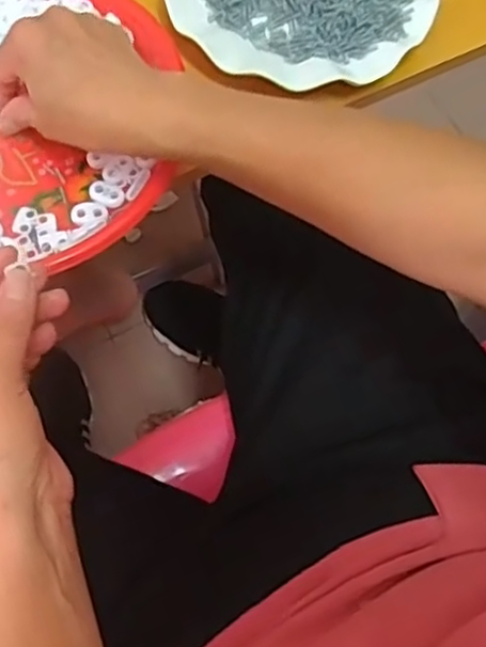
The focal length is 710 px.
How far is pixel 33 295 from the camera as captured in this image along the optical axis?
0.32m

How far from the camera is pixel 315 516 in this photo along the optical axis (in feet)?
1.64

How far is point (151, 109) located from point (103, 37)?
5.7 centimetres

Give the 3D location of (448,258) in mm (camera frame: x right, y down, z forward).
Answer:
(93, -30, 333)

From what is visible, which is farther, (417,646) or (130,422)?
(130,422)

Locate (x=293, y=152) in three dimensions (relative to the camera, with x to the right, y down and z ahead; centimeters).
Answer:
(2.3, -8.2, 34.0)

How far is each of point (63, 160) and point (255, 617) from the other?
289 millimetres

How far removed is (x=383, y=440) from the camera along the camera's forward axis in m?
0.49

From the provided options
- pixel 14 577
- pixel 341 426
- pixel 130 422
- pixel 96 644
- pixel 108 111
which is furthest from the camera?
pixel 130 422

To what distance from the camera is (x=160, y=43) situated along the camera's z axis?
451 millimetres

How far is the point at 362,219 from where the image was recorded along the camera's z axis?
346mm

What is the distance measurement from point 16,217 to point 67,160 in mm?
51

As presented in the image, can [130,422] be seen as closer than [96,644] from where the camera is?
No

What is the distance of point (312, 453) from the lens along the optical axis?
1.659 ft

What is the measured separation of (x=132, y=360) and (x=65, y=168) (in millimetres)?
490

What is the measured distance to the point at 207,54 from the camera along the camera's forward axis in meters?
0.45

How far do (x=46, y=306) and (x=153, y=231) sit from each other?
0.64 meters

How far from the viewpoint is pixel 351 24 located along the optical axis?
1.555ft

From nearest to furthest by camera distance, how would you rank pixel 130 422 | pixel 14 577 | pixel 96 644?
pixel 14 577
pixel 96 644
pixel 130 422

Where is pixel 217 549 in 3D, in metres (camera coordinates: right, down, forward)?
(-0.019, 0.158, 0.503)

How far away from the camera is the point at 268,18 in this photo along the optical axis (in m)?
0.48

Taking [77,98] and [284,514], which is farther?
[284,514]
